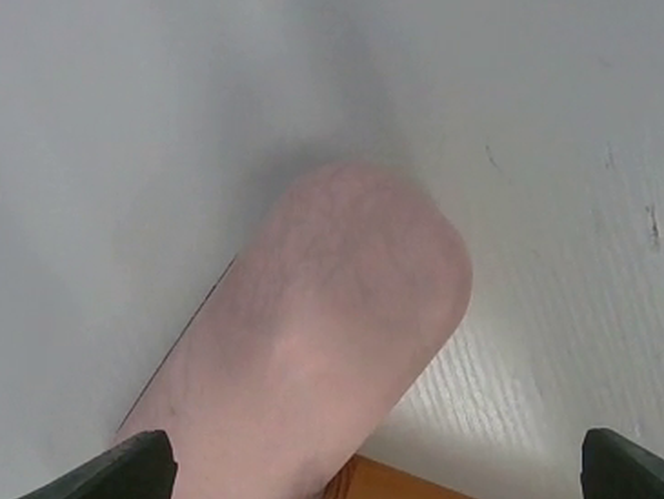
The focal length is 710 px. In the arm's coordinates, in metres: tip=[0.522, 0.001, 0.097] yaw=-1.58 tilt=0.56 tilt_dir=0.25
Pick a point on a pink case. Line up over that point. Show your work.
Pink case: pixel (322, 323)
Spot straight below the gripper: (400, 359)
Gap right in the picture ≈ -0.020 m
Gap up in the picture ≈ 0.011 m
Picture right, in the arm's axes = (cos(yaw), sin(yaw)) = (cos(-1.58), sin(-1.58)) = (-0.009, -1.000)
Picture up, in the arm's axes = (-sin(yaw), cos(yaw)) = (1.000, -0.009)
Move = gap right · picture right + gap up · picture up = -0.020 · (-0.009, -1.000) + 0.011 · (1.000, -0.009) = (0.011, 0.020) m
New position = tip + move = (0.522, 0.001) + (0.011, 0.020) = (0.533, 0.021) m
Length of the move = √(0.011² + 0.020²) = 0.023 m
Lined up to begin with (within 0.02 m)? 0.023 ≥ 0.02, so no
